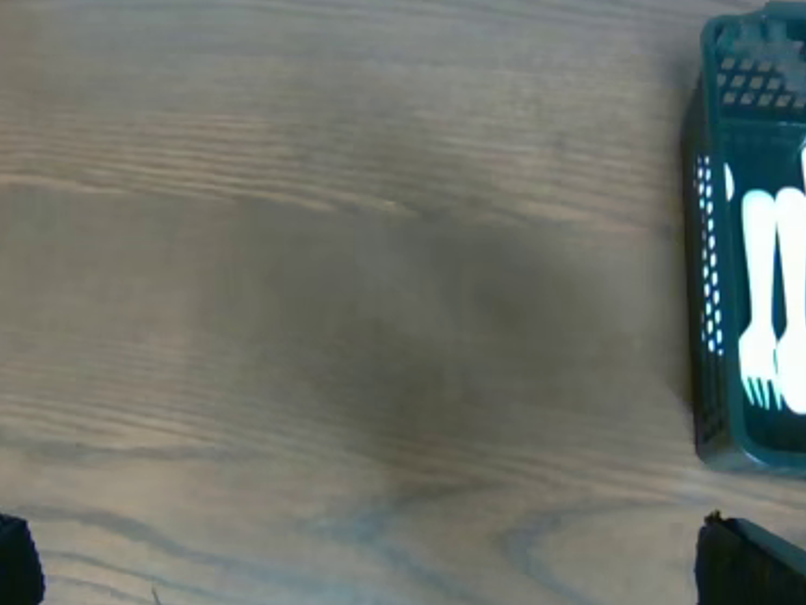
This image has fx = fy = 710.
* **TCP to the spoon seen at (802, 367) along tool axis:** 29.8 cm
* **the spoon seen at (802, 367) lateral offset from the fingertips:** right by 27.2 cm
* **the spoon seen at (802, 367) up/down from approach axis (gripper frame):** down by 15.0 cm
